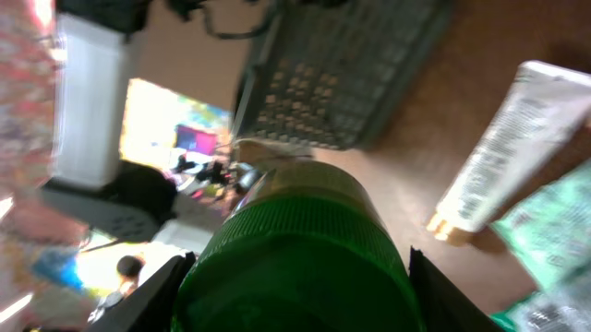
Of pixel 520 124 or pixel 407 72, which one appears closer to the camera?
pixel 520 124

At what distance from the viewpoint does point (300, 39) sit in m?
0.452

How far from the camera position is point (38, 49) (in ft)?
8.411

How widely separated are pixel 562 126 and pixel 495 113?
9.4 centimetres

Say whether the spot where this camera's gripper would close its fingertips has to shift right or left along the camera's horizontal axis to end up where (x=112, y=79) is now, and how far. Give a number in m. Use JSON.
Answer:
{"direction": "left", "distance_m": 0.174}

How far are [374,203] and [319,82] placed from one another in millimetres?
244

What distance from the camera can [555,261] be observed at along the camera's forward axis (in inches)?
9.79

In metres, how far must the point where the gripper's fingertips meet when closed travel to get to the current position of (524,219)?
0.286

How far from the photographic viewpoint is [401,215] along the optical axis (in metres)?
0.486

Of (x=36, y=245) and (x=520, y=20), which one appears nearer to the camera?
(x=520, y=20)

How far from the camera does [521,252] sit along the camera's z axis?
0.277m

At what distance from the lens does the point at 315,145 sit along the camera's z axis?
606 mm

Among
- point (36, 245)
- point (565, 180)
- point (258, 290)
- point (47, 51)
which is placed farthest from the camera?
point (36, 245)

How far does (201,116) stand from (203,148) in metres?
0.322

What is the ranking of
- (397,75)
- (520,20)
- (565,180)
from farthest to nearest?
(397,75), (520,20), (565,180)

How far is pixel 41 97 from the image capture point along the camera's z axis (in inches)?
106.48

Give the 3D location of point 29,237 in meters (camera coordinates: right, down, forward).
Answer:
(-2.769, 0.763, 3.115)

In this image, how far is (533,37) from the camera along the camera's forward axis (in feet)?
1.159

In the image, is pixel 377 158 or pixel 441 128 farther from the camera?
pixel 377 158

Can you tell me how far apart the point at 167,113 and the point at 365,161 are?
2639 mm

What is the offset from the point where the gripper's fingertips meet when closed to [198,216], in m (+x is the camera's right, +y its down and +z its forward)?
(-0.130, 0.036, 0.316)

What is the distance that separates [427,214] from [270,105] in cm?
30.4

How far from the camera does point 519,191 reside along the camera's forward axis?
1.056 feet

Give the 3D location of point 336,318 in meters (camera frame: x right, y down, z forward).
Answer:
(0.011, 0.037, 0.073)

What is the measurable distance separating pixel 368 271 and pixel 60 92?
1.105 ft

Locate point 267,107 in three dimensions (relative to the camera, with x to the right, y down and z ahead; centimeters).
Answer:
(-4.4, -9.9, 51.9)

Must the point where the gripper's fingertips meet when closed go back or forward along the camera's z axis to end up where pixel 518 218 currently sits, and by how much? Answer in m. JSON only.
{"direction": "forward", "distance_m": 0.189}
